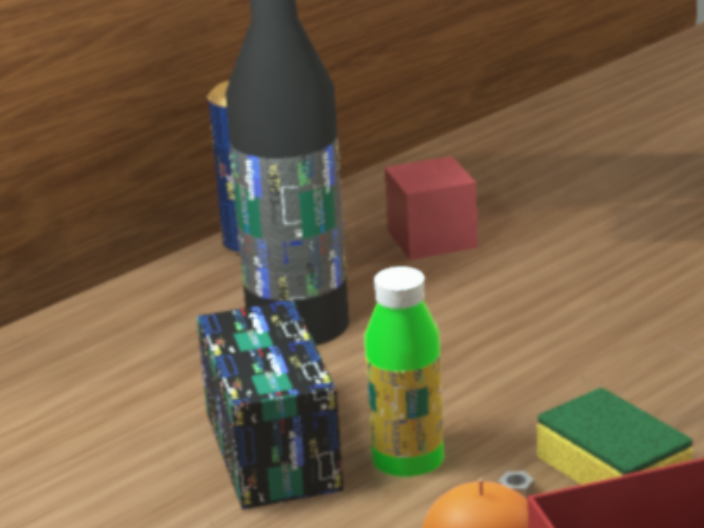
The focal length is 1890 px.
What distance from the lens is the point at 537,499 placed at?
1028 mm

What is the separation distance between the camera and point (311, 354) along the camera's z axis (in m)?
1.202

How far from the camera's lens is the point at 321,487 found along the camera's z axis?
3.909 feet

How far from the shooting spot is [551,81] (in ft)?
6.338

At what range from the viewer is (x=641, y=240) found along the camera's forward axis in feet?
4.913

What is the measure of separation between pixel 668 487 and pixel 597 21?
0.984 metres

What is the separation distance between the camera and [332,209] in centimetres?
133.8

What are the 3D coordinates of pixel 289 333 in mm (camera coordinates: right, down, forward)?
(-41, 45, 1229)

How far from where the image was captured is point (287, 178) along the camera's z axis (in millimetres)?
1309

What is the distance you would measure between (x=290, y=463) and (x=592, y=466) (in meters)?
0.188

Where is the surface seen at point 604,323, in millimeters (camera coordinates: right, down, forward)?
(185, 44, 1378)

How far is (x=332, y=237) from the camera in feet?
4.414

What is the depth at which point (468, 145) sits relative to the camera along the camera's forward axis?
1.689 m

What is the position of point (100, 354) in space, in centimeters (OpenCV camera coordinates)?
(-18.2, 6.6, 137.8)
